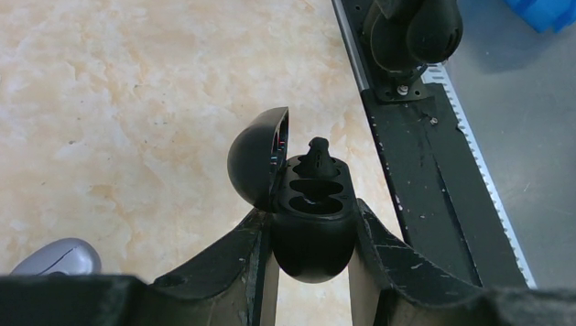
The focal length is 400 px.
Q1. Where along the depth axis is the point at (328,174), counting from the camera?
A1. 5.1 inches.

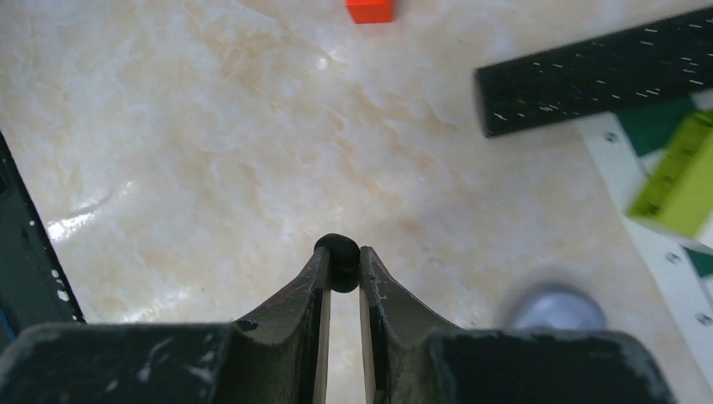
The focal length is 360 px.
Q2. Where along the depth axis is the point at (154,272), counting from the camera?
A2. 10.6 inches.

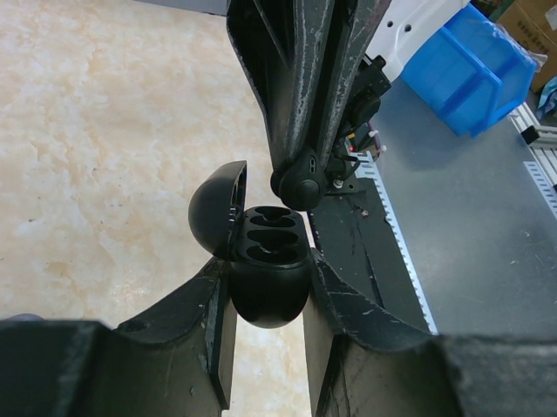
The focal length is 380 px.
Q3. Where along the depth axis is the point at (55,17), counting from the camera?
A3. 19.5 inches.

